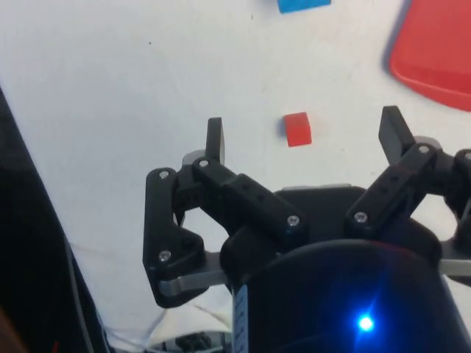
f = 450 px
Which side of the image centre has room free of the tray at x=438, y=44, left or right? -> Left.
Would rotating the camera to the right push the tray at x=438, y=44 further from the centre of view? -> No.
